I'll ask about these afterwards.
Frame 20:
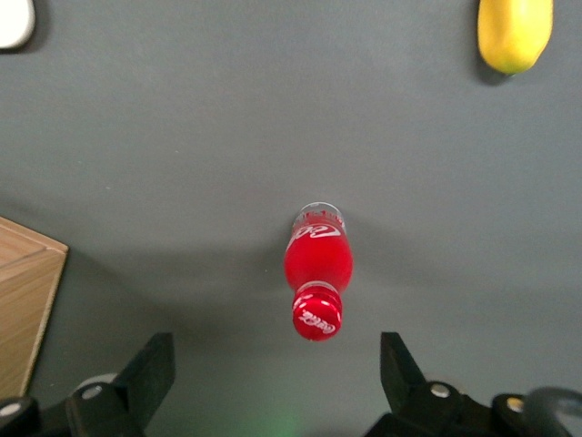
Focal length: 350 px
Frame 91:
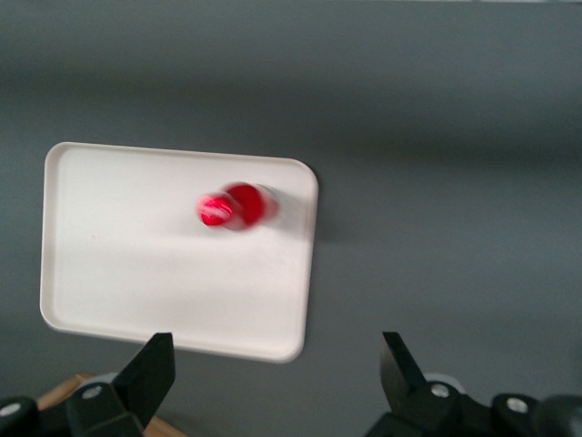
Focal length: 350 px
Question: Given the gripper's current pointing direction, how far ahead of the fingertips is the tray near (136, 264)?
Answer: ~329 millimeters

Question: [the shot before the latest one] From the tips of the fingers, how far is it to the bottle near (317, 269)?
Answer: ~66 millimeters

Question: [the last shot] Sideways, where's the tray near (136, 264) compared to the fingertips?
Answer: Left by 214 millimeters

